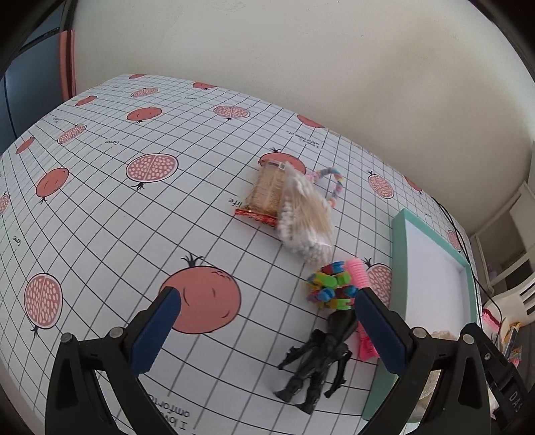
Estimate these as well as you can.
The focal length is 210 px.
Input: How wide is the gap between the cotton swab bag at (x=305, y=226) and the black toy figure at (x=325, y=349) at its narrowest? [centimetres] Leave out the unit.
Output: 5.2
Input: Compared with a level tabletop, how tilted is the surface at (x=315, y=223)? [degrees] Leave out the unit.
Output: 15
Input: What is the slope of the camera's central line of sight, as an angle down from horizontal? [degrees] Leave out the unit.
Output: 50
